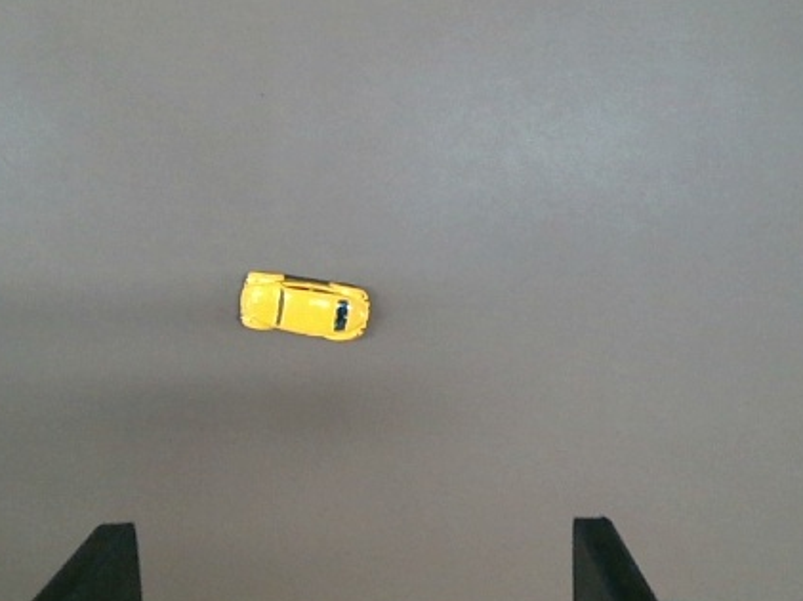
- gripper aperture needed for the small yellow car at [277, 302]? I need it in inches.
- A grasp on the small yellow car at [277, 302] requires a jaw opening of about 1.7in.
